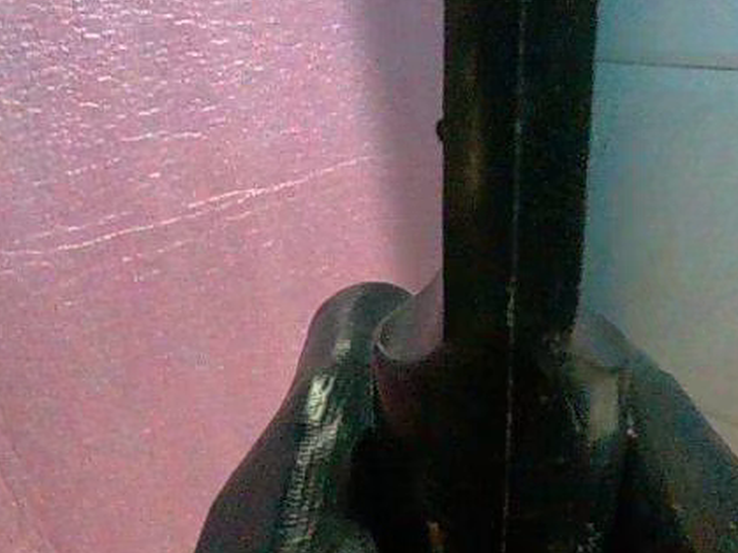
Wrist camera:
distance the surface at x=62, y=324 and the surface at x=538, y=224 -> That's roughly 21.4 cm.
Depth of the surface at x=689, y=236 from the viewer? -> 44.3 cm.
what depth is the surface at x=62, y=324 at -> That's 23.7 cm.
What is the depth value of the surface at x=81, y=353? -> Maybe 24.3 cm.
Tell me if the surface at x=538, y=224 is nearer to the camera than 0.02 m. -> No
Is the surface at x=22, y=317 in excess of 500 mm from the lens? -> No
